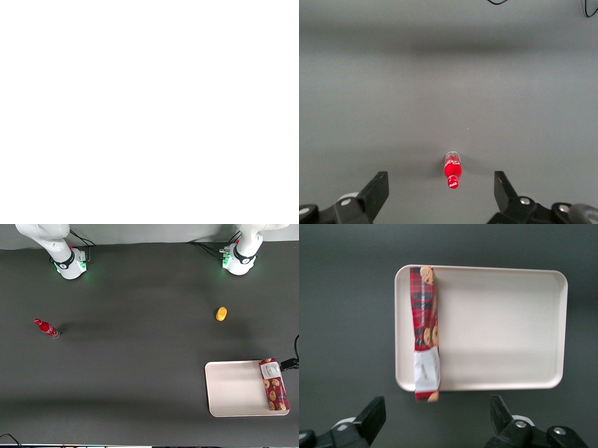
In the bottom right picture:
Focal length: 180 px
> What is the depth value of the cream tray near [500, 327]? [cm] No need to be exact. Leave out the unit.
37
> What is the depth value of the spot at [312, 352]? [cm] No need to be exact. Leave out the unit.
34
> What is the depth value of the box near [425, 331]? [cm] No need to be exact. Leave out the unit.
30
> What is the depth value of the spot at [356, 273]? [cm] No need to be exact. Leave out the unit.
34
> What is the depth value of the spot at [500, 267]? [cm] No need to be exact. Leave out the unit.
36
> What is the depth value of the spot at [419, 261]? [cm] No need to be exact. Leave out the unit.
35
